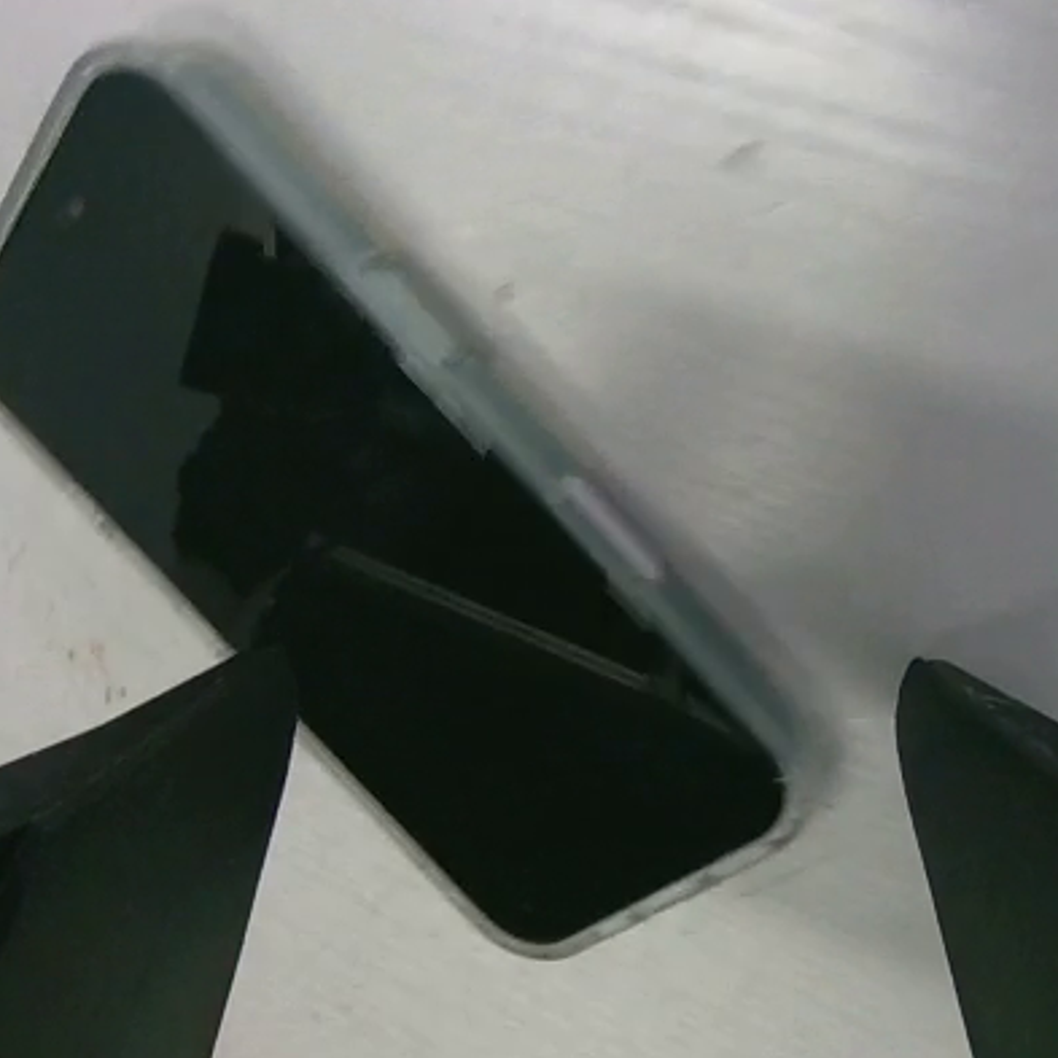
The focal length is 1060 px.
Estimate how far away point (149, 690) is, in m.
0.21
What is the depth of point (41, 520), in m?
0.20
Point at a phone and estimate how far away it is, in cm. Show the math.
Pixel: (187, 319)
Endpoints: (33, 143), (695, 884)
Apparent span = sqrt((695 - 33)^2 + (884 - 143)^2) = 994 px
Real span: about 15.5 cm
Distance = focal length * real span / apparent span = 1060 * 15.5 / 994 = 16.5 cm
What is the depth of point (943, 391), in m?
0.13
